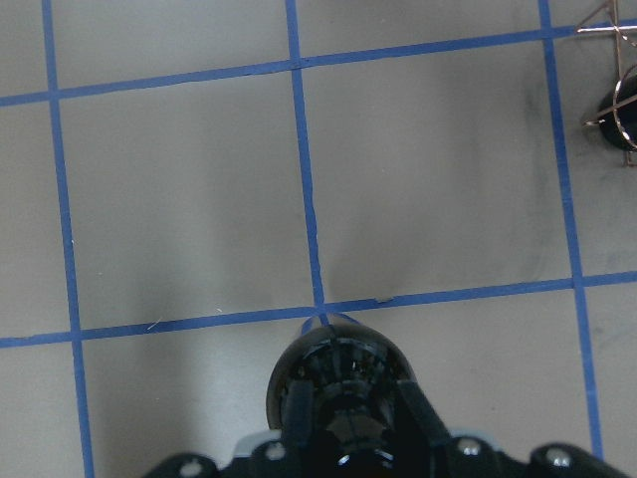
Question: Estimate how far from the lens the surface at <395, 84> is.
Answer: Close to 44.3 centimeters.

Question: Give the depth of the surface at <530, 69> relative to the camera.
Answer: That's 43.8 centimeters.

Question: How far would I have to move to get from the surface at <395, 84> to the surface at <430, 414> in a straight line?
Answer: Roughly 37.3 centimeters.

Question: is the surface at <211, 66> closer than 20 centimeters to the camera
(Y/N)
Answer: N

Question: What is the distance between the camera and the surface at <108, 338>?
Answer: 44.9 centimeters.

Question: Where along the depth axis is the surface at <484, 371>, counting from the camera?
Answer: Close to 43.3 centimeters.

